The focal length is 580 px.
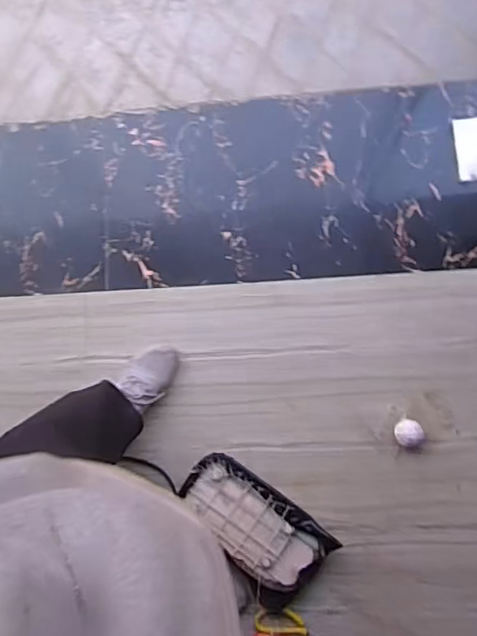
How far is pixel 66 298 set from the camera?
1.192m

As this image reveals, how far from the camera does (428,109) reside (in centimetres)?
122.5

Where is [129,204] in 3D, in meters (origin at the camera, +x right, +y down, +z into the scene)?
(-0.235, -0.246, 1.231)

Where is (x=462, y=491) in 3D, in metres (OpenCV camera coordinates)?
(0.439, 0.339, 1.154)

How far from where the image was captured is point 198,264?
4.011 feet

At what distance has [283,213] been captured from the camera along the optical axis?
4.016 ft

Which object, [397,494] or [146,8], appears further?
[146,8]

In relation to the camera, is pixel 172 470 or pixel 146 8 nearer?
pixel 172 470

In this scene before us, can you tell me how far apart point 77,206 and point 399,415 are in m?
0.797

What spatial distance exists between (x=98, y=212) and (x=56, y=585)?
1093mm

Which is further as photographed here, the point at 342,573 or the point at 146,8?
the point at 146,8

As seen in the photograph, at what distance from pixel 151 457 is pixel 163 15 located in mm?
1015

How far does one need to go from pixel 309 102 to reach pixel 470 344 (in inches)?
23.94

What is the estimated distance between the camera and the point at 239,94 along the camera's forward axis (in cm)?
126.4

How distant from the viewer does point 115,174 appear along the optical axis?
1232 mm

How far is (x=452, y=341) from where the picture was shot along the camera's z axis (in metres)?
1.193

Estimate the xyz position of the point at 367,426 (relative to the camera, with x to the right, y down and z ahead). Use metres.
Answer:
(0.260, 0.217, 1.176)

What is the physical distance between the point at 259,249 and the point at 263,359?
0.238m

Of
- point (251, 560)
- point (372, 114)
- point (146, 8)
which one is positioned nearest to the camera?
point (251, 560)

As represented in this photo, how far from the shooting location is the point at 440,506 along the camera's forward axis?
116.0cm

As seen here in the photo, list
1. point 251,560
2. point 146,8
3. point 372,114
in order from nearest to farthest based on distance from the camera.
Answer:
point 251,560, point 372,114, point 146,8

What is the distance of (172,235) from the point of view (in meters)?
1.229

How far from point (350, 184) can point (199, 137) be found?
34.1 cm
